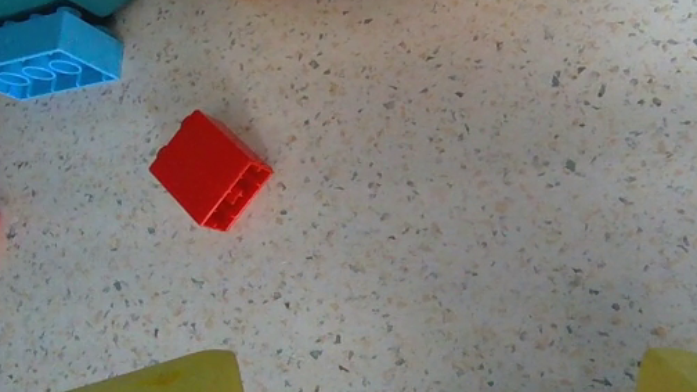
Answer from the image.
Which half of the photo should I crop off to remove the blue brick at pixel <54, 53>, left or right?
1. left 2. right
1.
Is the right half of the image free of the blue brick at pixel <54, 53>?
1. yes 2. no
1.
